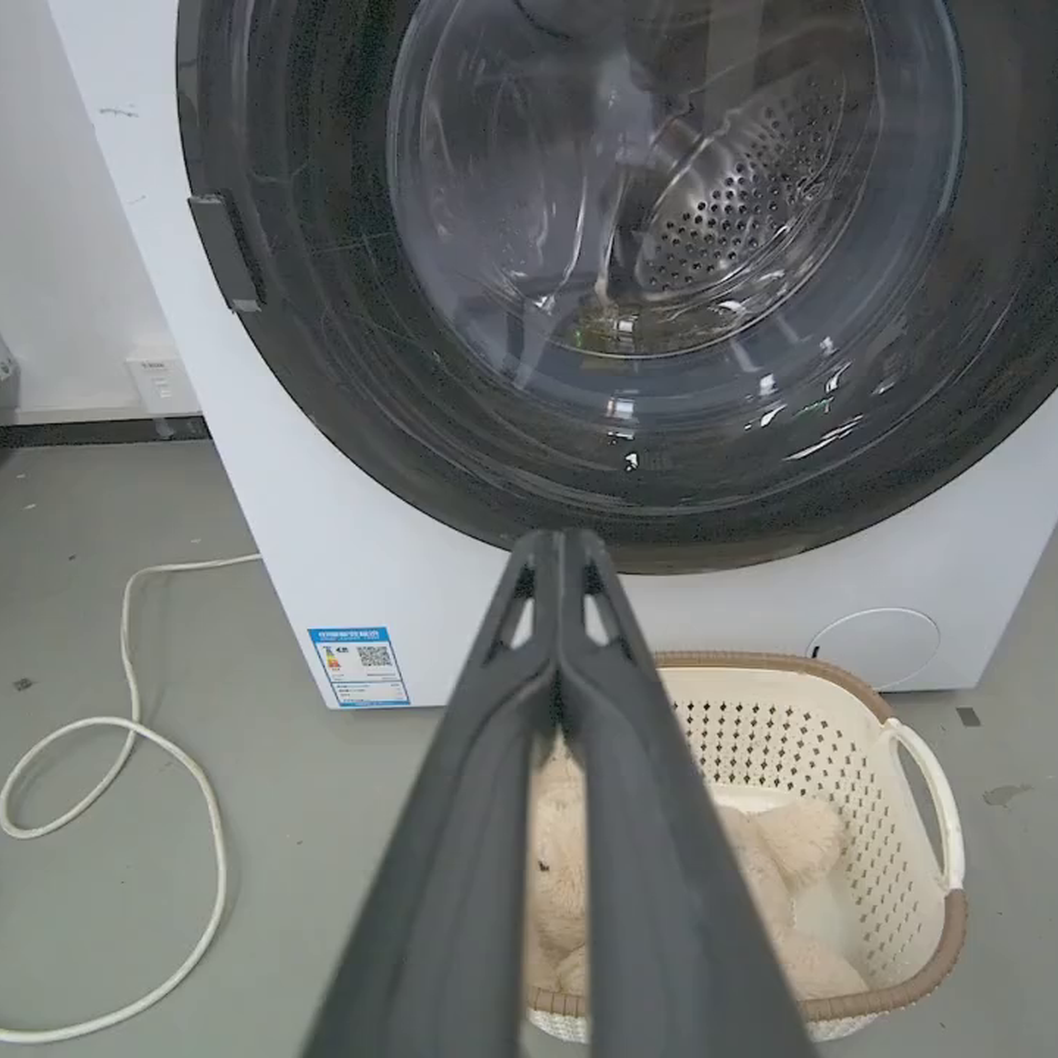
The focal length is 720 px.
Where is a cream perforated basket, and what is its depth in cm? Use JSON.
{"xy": [797, 732], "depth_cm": 56.8}
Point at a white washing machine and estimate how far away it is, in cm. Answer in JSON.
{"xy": [673, 274], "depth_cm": 46.3}
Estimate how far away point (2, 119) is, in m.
0.851
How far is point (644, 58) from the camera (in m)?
0.384
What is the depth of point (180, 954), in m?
0.546
